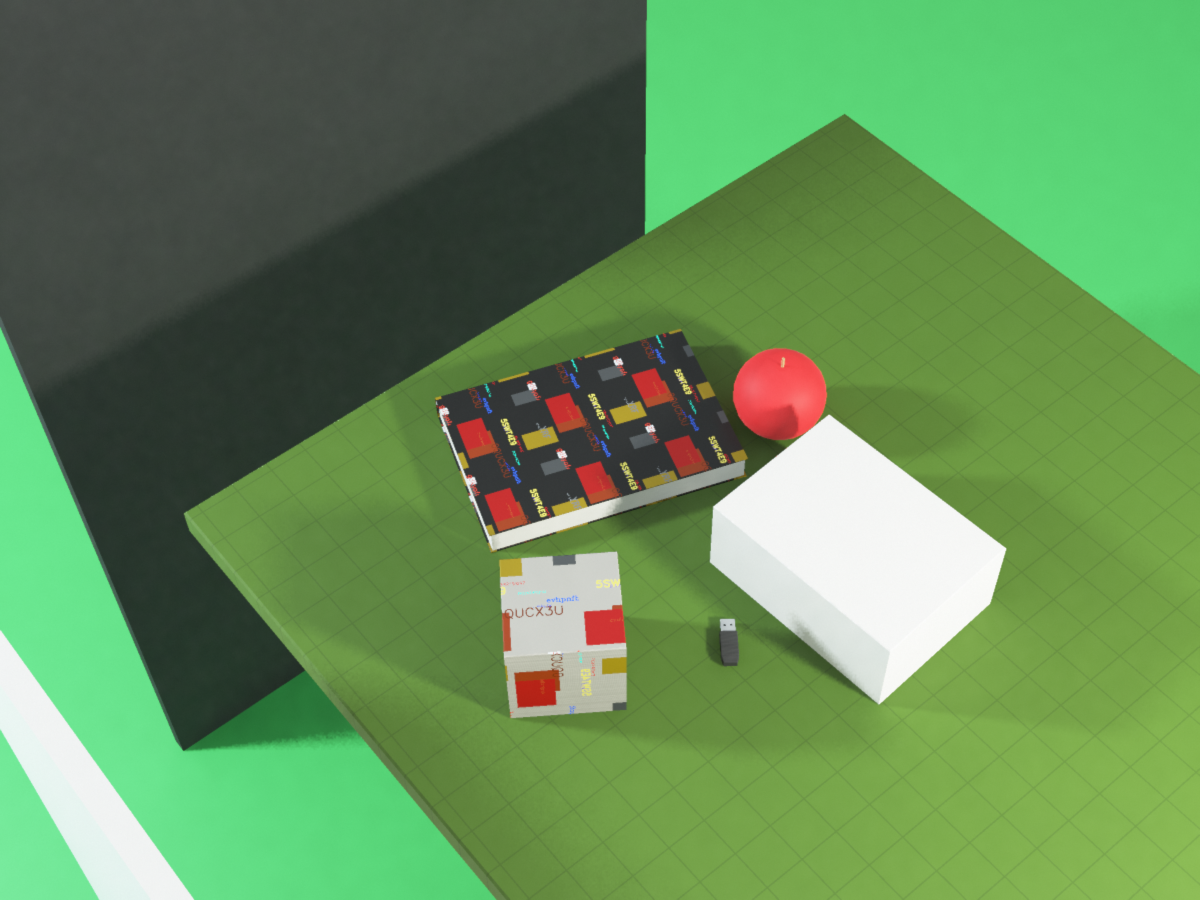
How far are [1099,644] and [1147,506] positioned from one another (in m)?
0.15

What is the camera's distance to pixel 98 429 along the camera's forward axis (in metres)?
1.88

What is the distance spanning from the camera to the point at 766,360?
1.52m

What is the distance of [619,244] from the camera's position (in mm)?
2300

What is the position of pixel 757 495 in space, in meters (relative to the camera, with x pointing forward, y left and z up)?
(1.423, -0.127, -0.037)

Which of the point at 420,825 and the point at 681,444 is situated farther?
the point at 420,825

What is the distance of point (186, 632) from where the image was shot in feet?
7.25

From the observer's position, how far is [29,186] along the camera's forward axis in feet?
5.30

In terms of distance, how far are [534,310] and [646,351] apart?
13.0 cm

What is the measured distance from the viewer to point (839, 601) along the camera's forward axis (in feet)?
4.46

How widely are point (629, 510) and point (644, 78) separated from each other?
780 millimetres

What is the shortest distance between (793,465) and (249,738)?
1.20 meters

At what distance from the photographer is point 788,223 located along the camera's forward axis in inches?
67.81

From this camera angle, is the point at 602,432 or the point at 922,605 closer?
the point at 922,605

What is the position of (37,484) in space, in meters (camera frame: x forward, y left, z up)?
(2.655, 0.844, -0.052)

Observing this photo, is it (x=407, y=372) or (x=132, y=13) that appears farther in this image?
(x=407, y=372)

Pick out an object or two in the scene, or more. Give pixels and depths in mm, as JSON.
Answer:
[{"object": "box", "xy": [563, 634], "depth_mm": 1330}, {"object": "book", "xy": [589, 439], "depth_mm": 1530}]

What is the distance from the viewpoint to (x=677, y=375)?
5.161 feet
